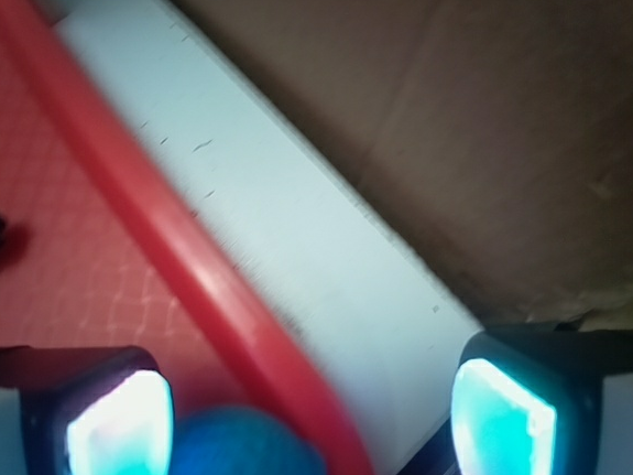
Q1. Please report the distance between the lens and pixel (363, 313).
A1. 10.9 centimeters

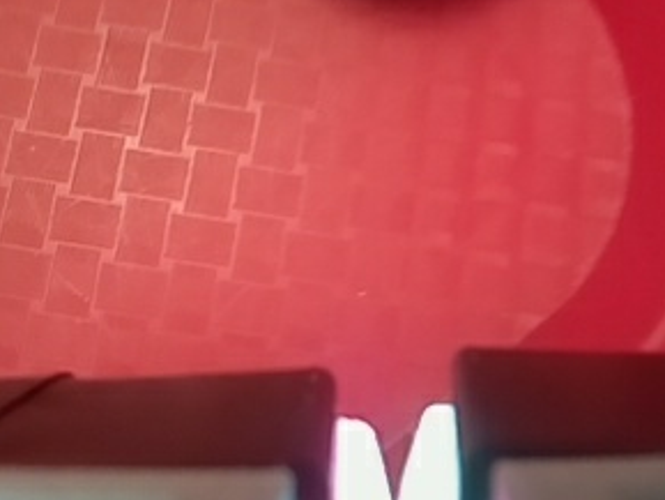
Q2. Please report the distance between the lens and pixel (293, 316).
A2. 10.9 centimeters

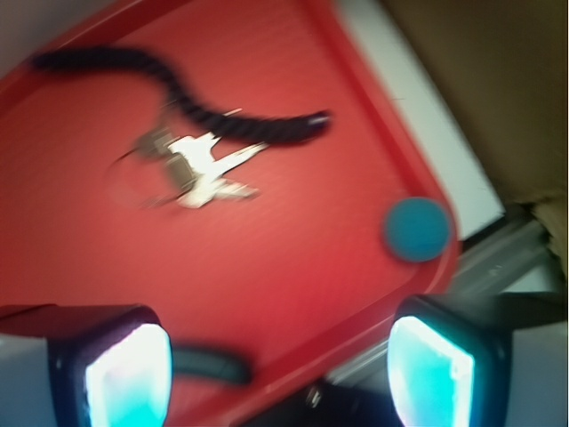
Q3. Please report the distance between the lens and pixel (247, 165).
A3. 20.9 centimeters

